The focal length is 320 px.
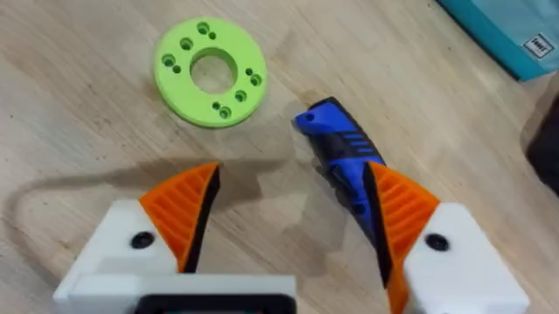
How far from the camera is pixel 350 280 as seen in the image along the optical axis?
31.1cm

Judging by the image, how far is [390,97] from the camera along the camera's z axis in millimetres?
335

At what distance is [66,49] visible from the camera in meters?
0.237

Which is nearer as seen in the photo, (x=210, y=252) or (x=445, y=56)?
(x=210, y=252)

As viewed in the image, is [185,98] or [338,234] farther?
[338,234]

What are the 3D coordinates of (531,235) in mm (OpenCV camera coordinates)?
(310, 105, 399)

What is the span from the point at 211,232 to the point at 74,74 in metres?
0.161

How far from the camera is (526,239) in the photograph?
1.297 ft

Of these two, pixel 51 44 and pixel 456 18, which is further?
pixel 456 18

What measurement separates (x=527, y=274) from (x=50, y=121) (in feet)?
1.729

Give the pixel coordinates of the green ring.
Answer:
(210,71)

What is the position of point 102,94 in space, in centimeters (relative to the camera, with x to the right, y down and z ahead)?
(-13.8, -4.4, 24.4)

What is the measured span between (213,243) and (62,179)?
0.403 feet

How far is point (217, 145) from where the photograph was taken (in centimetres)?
27.2

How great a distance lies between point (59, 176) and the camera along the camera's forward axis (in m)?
0.233

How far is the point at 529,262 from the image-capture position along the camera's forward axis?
1.300 ft

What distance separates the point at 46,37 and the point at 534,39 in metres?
0.469

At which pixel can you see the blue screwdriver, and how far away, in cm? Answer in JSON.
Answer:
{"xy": [336, 149], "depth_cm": 27.6}

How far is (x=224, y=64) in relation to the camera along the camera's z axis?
27.6 centimetres
